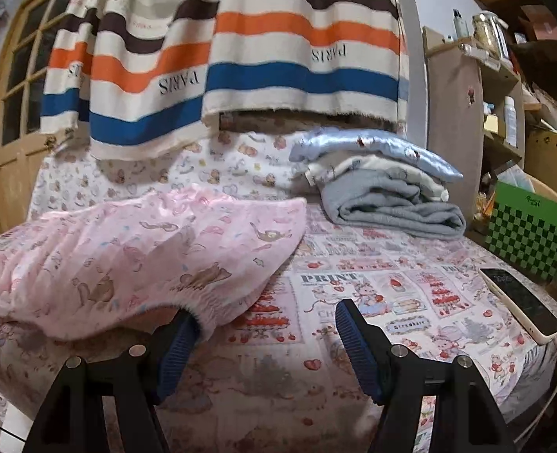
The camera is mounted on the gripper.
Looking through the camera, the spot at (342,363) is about twelve centimetres away.
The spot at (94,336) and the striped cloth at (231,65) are fifty centimetres apart.
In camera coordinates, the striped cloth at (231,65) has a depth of forty-one centimetres.
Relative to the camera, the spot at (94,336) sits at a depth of eleven centimetres.
